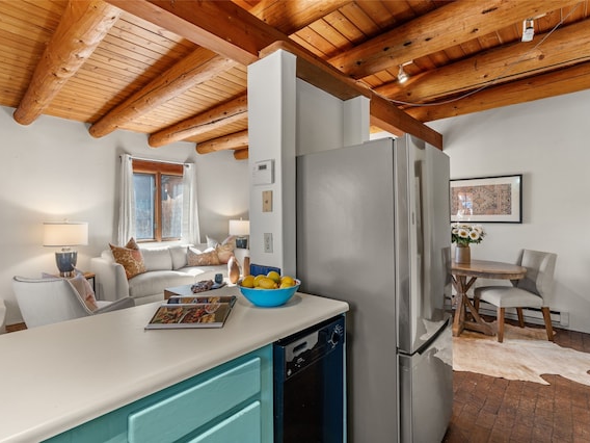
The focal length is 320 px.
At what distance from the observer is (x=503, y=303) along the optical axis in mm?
3077

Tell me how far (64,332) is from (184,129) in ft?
12.4

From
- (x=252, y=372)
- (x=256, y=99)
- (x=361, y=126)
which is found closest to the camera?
(x=252, y=372)

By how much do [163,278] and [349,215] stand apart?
3.52 metres

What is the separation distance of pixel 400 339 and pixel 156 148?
5.00 m

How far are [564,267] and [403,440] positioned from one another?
10.9ft

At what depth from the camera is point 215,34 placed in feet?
5.98

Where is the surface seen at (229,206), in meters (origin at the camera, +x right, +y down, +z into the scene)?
(-1.29, -0.30, 6.33)

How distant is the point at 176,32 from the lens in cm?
180

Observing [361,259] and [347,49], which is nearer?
[361,259]

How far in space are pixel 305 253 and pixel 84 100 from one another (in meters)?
3.47

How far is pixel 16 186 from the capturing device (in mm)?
3893

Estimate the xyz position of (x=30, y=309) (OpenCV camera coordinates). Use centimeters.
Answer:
(-178, 59, 218)

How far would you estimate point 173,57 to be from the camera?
9.13ft

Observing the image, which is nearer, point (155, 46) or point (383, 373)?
point (383, 373)

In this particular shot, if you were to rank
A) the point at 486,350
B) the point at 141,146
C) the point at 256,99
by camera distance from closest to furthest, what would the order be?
1. the point at 256,99
2. the point at 486,350
3. the point at 141,146

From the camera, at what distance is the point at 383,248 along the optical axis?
1.46 meters

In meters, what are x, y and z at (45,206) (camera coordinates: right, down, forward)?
(-3.17, -0.19, 4.11)

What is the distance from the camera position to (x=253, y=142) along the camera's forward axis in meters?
1.94

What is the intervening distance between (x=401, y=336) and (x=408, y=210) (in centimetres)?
55

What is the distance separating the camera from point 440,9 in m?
2.27

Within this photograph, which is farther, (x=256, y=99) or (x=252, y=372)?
(x=256, y=99)

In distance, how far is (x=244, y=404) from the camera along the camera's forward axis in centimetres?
103
